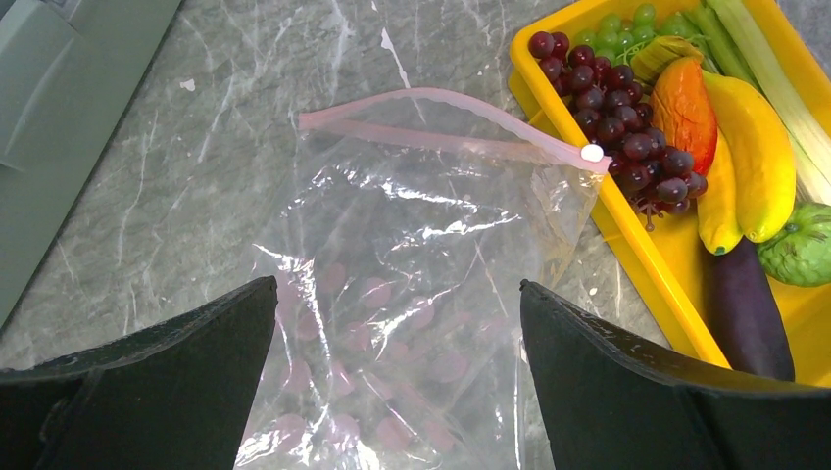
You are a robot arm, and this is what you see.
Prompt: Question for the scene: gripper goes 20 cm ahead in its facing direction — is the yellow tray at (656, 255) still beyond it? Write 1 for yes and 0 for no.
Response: 0

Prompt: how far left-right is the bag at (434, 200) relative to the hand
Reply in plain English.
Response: 2 cm right, more or less.

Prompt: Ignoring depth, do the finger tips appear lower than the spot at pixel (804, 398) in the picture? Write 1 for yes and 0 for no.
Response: 0.

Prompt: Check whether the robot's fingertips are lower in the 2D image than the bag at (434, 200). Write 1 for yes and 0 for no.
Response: 1.

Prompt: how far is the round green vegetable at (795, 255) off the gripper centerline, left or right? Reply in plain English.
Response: It comes to 32 cm right.

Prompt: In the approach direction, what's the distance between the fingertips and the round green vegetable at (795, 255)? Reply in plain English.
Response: Around 13 cm to go.

